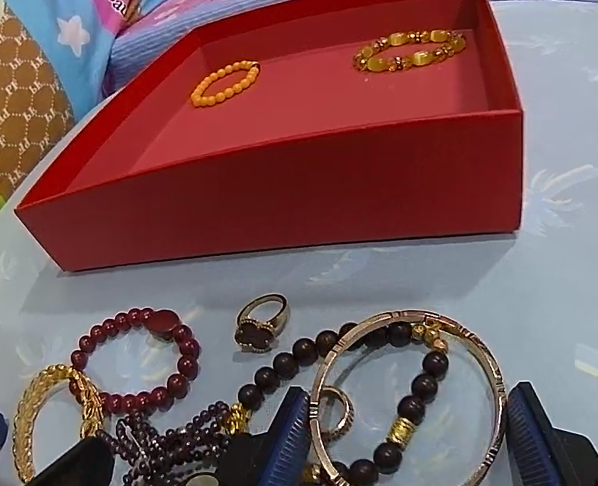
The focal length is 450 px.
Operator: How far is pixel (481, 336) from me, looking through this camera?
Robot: roughly 5.1 in
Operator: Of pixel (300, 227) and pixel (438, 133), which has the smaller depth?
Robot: pixel (438, 133)
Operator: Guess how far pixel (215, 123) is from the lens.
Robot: roughly 12.0 in
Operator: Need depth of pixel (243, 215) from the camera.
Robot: roughly 6.9 in
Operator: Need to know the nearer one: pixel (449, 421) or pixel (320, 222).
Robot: pixel (449, 421)
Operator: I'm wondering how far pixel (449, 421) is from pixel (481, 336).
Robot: roughly 1.2 in
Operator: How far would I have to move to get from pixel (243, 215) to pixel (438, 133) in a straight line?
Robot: roughly 3.2 in
